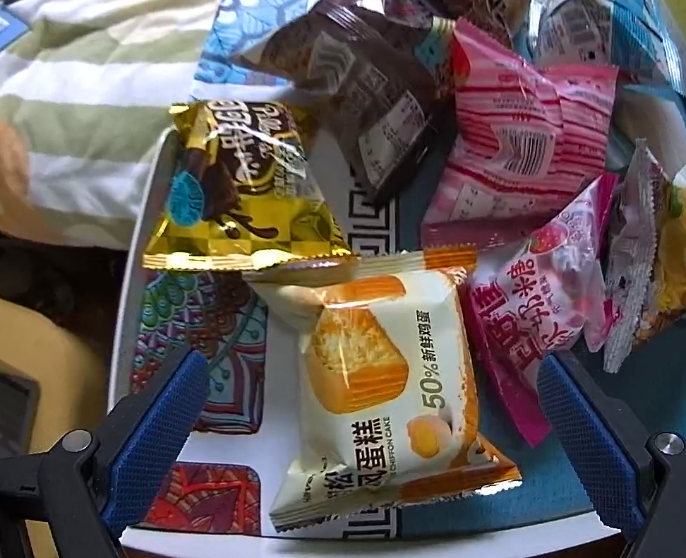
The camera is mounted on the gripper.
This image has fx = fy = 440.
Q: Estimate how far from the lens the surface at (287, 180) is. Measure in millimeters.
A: around 176 mm
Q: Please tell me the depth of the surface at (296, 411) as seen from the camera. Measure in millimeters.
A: around 191 mm
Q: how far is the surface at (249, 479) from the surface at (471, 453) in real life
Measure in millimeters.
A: around 98 mm
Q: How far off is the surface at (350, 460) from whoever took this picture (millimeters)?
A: around 138 mm
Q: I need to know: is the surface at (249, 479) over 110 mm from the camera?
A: yes
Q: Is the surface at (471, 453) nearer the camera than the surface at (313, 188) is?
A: yes
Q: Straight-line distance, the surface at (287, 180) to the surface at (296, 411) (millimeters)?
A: around 102 mm
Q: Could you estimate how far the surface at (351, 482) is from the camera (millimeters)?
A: around 139 mm
